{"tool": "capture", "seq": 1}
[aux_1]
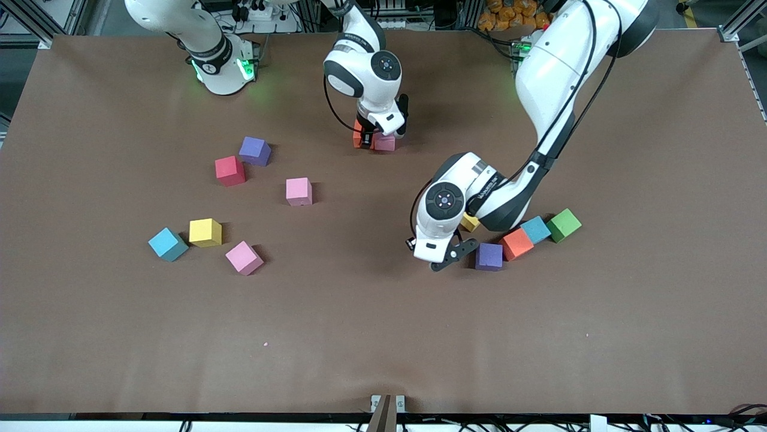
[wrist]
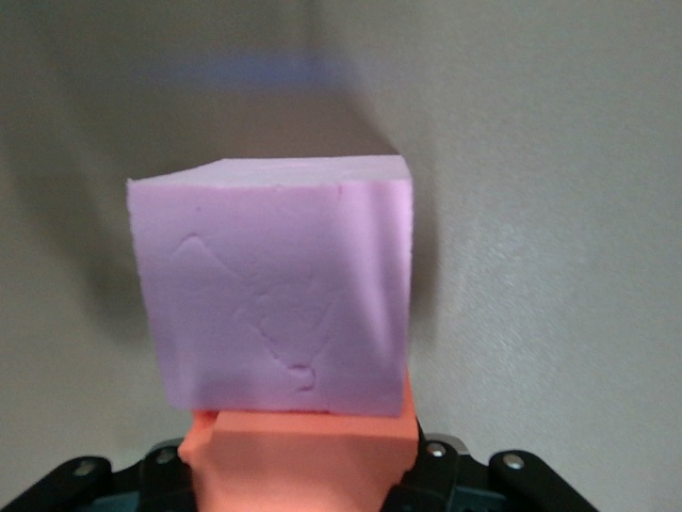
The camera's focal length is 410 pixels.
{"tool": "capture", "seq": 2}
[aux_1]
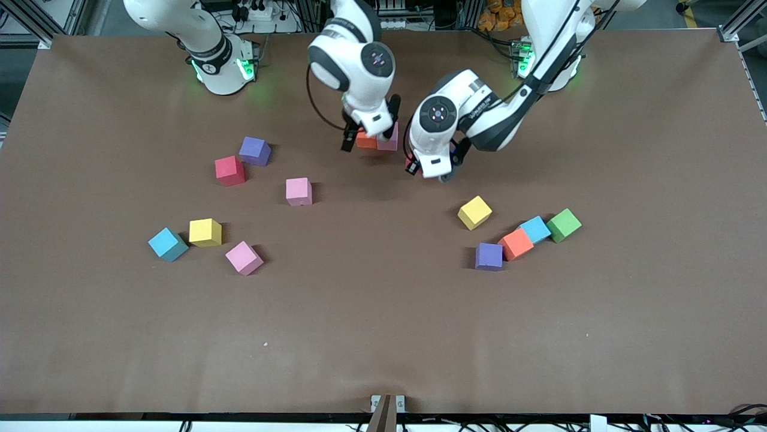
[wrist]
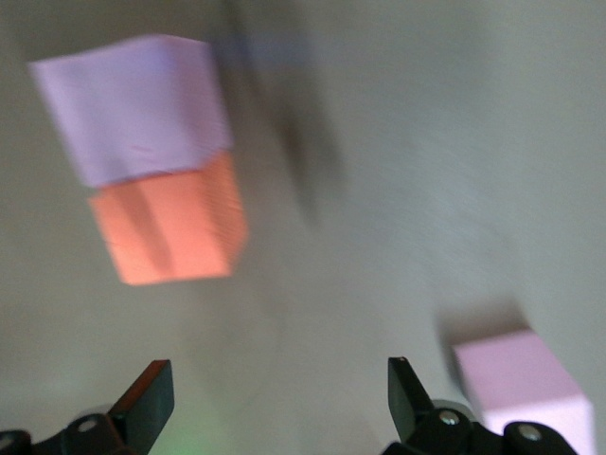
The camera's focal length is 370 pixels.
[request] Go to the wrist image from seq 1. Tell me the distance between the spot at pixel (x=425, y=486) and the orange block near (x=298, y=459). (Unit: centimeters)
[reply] It's about 3.0 cm.
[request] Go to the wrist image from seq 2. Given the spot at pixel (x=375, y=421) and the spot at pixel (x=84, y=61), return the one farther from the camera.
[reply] Probably the spot at pixel (x=375, y=421).
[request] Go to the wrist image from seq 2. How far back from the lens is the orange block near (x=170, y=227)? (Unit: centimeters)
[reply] Roughly 19.1 cm.
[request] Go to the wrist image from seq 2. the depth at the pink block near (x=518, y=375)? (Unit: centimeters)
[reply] 24.4 cm.
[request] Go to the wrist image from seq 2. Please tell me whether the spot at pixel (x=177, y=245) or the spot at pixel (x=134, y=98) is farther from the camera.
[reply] The spot at pixel (x=177, y=245) sits farther back.
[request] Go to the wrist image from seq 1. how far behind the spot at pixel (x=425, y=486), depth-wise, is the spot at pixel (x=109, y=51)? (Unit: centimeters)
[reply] I'd say 4.7 cm.
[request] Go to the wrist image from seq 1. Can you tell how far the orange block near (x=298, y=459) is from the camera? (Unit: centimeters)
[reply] It's 9.9 cm away.
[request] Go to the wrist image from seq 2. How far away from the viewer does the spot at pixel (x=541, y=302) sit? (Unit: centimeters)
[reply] Approximately 26.6 cm.
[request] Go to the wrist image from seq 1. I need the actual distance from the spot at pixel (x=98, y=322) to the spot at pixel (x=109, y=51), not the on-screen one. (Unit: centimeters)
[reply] Roughly 10.7 cm.
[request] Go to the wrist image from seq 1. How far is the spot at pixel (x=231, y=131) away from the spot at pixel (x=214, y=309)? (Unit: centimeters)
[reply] ~7.8 cm
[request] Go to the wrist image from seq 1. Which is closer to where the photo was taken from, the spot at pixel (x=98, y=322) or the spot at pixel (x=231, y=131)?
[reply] The spot at pixel (x=231, y=131), it seems.
